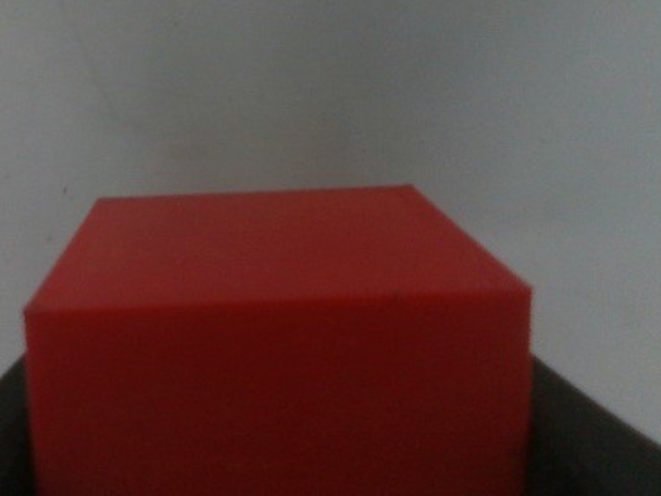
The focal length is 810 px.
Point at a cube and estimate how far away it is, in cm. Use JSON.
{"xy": [276, 336], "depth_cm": 8.8}
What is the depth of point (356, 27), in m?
0.17
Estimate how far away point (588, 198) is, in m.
0.18
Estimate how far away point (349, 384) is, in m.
0.09
